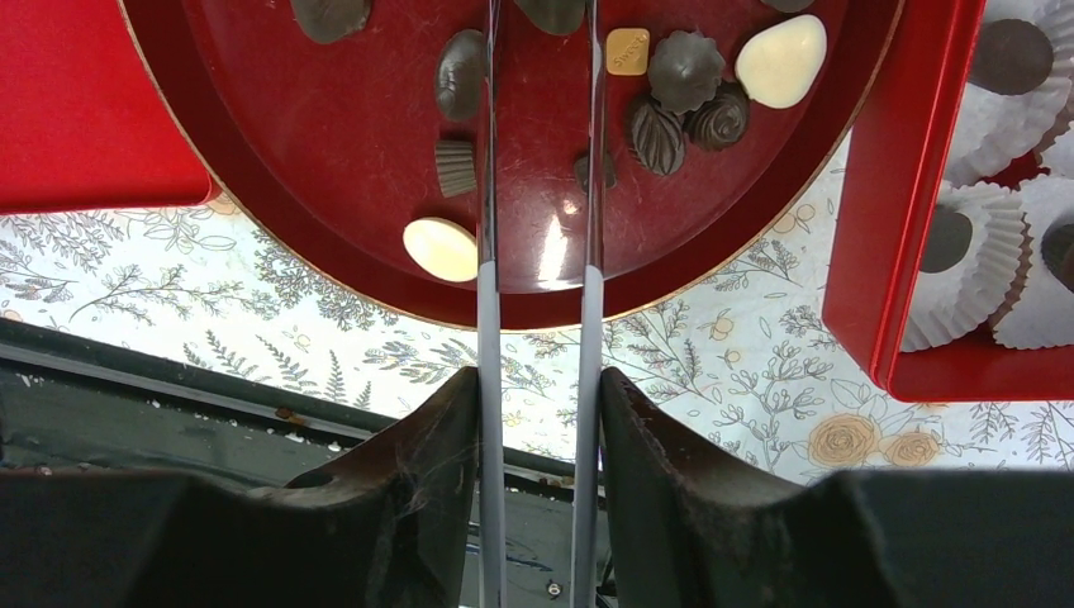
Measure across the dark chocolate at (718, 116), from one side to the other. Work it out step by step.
True span ~ 2.1 cm
Edge pixels: (706, 103), (740, 139)
Span in the image = sqrt((740 - 706)**2 + (139 - 103)**2) = 50 px
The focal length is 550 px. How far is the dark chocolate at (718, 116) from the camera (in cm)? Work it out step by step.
Depth = focal length * true span / span in the image = 550 * 2.1 / 50 = 23.1 cm
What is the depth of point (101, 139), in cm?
26.7
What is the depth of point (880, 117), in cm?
21.9
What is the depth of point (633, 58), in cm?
22.6
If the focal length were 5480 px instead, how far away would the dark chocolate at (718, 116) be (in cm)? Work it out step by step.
Depth = focal length * true span / span in the image = 5480 * 2.1 / 50 = 230.2 cm
